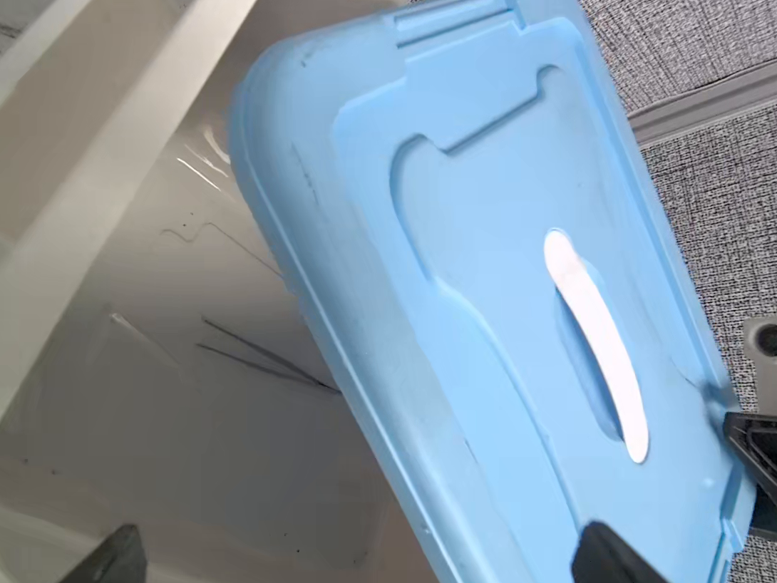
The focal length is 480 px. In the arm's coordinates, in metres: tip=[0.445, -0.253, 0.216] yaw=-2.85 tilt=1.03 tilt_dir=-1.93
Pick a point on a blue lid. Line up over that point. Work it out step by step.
Blue lid: pixel (440, 171)
Going straight down, the gripper lands at: (58, 482)
Error right in the picture: about 0.051 m
Error up in the picture: about 0.102 m
Picture right, in the arm's axes = (cos(yaw), sin(yaw)) = (cos(-2.85), sin(-2.85)) = (-0.958, -0.287)
Picture up, in the arm's axes = (-sin(yaw), cos(yaw)) = (0.287, -0.958)
Move = error right * picture right + error up * picture up = 0.051 * (-0.958, -0.287) + 0.102 * (0.287, -0.958) = (-0.020, -0.112) m
Goal = tip + move = (0.445, -0.253) + (-0.020, -0.112) = (0.425, -0.365) m
Length of the move = sqrt((-0.020)^2 + (-0.112)^2) = 0.114 m
Lined up already (within 0.02 m)? 0.114 >= 0.02, so no
